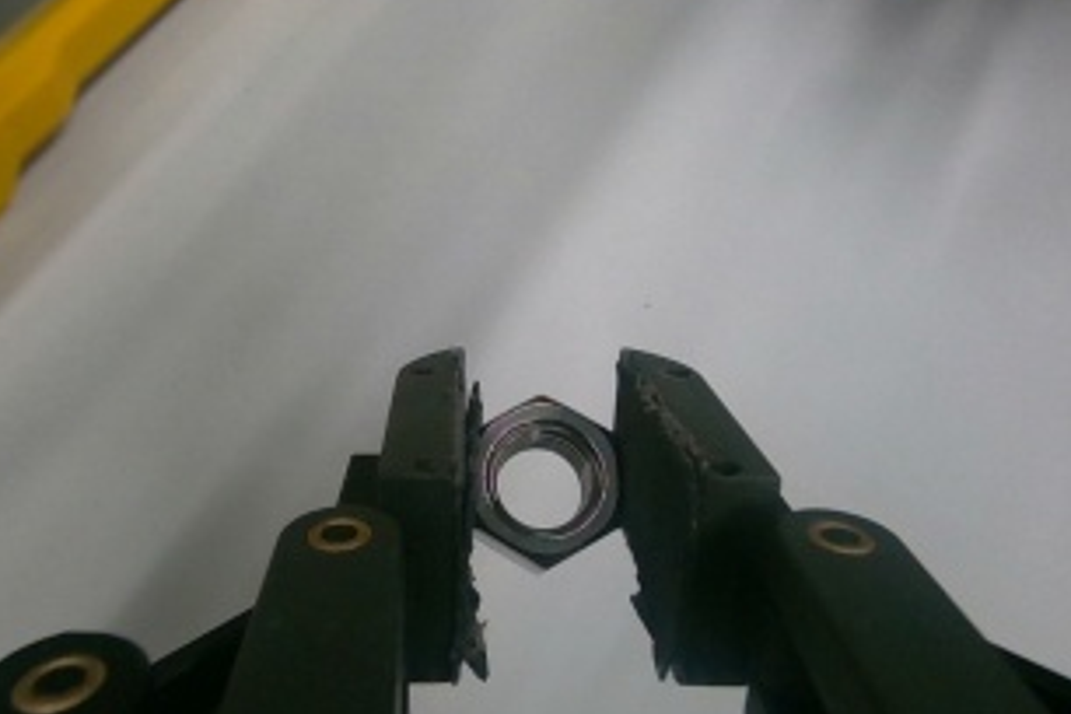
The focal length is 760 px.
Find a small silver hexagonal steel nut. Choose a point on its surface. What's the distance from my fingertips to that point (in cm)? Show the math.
Where the fingertips would meet: pixel (545, 410), depth ≈ 11.2 cm
Small silver hexagonal steel nut: pixel (540, 425), depth ≈ 9.2 cm
Ahead = object depth − fingertip depth = 9.2 − 11.2 = -2.0 cm
Right of the fingertips ≈ -0.2 cm
Down from the fingertips ≈ 0.1 cm
Distance = √(ahead² + right² + down²) = √((-2.0)² + (-0.2)² + 0.1²) = 2.0 cm
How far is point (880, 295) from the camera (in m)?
0.212
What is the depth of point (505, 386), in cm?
18.8
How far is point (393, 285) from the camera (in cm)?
19.4
